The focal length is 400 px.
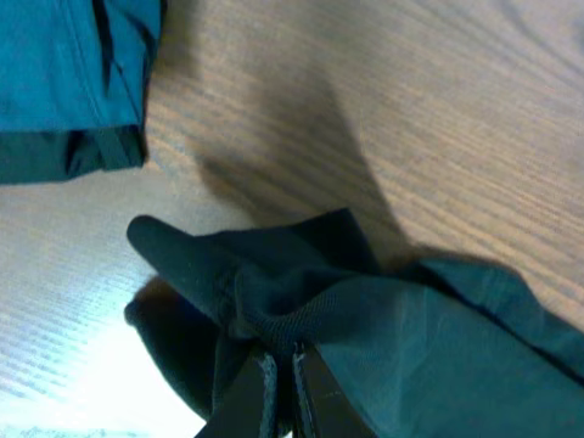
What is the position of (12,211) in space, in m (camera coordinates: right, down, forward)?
(-0.194, -0.006, 0.268)

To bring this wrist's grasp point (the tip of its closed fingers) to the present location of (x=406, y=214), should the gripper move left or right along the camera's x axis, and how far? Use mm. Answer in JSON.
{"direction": "right", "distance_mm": 95}

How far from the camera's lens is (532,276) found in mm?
340

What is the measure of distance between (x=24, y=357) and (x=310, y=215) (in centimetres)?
22.6

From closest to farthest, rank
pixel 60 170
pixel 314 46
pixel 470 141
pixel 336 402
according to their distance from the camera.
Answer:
1. pixel 336 402
2. pixel 60 170
3. pixel 314 46
4. pixel 470 141

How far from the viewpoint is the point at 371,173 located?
0.315 meters

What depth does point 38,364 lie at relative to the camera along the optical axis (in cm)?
27.0

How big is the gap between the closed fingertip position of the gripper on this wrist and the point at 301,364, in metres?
0.019

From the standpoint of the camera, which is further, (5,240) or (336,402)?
(5,240)

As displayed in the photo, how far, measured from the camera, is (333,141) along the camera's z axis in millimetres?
310

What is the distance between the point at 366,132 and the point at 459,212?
0.102 m

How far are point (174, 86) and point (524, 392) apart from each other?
367 millimetres

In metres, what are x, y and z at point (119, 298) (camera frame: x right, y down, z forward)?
(-0.124, 0.057, 0.281)

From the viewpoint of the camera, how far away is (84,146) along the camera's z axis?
0.815 feet

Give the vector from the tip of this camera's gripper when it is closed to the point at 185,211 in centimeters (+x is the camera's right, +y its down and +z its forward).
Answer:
(-7.6, -4.0, 19.4)

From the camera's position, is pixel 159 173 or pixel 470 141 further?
pixel 470 141

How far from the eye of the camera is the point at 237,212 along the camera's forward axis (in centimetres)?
29.6

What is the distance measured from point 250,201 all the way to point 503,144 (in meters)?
0.220

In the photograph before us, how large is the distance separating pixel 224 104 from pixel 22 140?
13.4cm

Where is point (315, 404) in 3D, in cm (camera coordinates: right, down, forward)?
(0.4, 3.0, 6.3)

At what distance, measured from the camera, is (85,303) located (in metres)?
0.276

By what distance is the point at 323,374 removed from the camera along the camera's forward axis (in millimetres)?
74

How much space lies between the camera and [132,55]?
0.195m

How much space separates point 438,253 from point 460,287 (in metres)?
0.032

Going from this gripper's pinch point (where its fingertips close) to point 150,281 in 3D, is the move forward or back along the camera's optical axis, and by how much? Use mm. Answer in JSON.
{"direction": "forward", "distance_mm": 189}

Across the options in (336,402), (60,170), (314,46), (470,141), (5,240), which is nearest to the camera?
(336,402)

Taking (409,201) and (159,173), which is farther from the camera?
(409,201)
